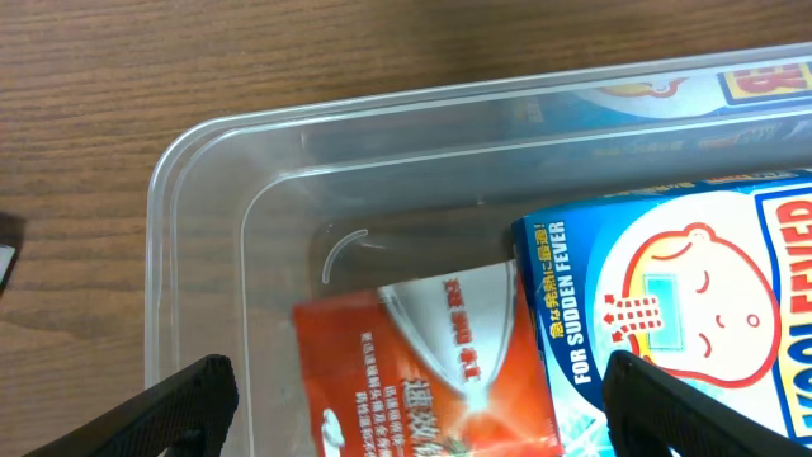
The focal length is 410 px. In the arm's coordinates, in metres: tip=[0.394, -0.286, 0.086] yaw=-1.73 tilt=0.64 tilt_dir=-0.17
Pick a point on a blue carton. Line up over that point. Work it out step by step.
Blue carton: at (666, 267)
Where the gripper would land: (404, 352)
Error right in the picture ~ 0.096 m
Error up in the picture ~ 0.030 m
Picture right, in the arm's axes = (cos(yaw), sin(yaw)) = (cos(-1.73), sin(-1.73)) = (-0.159, -0.987)
Picture up, in the arm's axes = (-sin(yaw), cos(yaw)) = (0.987, -0.159)
Move = error right * picture right + error up * picture up = 0.096 * (-0.159, -0.987) + 0.030 * (0.987, -0.159) = (0.014, -0.100) m
New position = tip + move = (0.394, -0.286) + (0.014, -0.100) = (0.408, -0.386) m
Distance to move = sqrt(0.014**2 + (-0.100)**2) = 0.101 m
Lined up already (within 0.02 m)? 0.101 >= 0.02, so no
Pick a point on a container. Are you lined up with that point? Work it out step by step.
Container: at (410, 208)
Where the gripper would land: (404, 352)
Error right in the picture ~ 0.002 m
Error up in the picture ~ 0.059 m
Picture right, in the arm's axes = (cos(yaw), sin(yaw)) = (cos(-1.73), sin(-1.73)) = (-0.159, -0.987)
Picture up, in the arm's axes = (-sin(yaw), cos(yaw)) = (0.987, -0.159)
Move = error right * picture right + error up * picture up = 0.002 * (-0.159, -0.987) + 0.059 * (0.987, -0.159) = (0.058, -0.011) m
New position = tip + move = (0.394, -0.286) + (0.058, -0.011) = (0.452, -0.297) m
Distance to move = sqrt(0.058**2 + (-0.011)**2) = 0.059 m
Lined up (within 0.02 m)? 0.059 >= 0.02, so no
